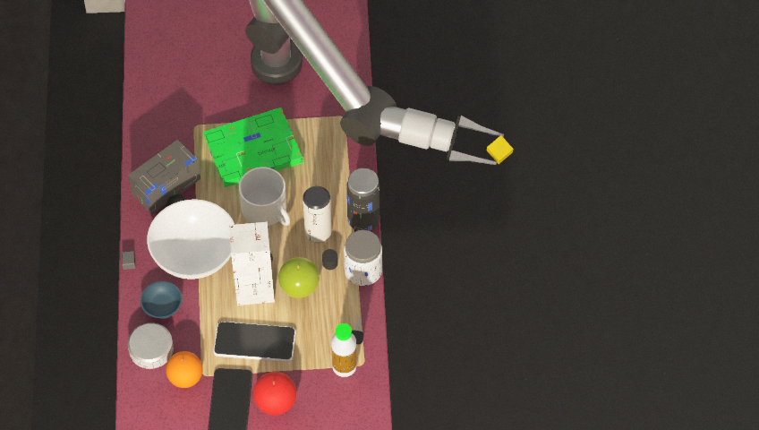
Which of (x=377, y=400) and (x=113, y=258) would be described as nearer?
(x=377, y=400)

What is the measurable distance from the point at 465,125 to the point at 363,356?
51.3cm

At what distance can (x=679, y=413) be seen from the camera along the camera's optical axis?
15.058ft

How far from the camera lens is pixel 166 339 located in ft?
12.337

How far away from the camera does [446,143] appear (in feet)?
12.808

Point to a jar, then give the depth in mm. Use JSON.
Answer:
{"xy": [362, 200], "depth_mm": 3817}

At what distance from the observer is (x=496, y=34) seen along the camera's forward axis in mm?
5163

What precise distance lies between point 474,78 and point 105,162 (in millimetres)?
969

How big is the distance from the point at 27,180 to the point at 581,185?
1.359m

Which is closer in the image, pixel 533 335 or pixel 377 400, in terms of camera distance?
pixel 377 400

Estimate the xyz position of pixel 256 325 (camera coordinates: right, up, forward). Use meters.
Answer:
(-0.237, -0.213, 3.804)

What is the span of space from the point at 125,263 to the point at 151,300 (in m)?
0.092

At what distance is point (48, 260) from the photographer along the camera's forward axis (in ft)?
15.762

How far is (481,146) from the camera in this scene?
4979 millimetres

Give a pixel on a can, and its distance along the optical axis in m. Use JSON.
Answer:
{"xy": [317, 214], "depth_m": 3.815}

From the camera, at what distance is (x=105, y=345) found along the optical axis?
4.682 meters

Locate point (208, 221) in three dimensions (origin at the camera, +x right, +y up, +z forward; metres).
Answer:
(-0.338, -0.013, 3.911)

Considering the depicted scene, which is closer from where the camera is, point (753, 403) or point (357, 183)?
point (357, 183)

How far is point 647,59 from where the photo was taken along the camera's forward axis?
16.801 ft
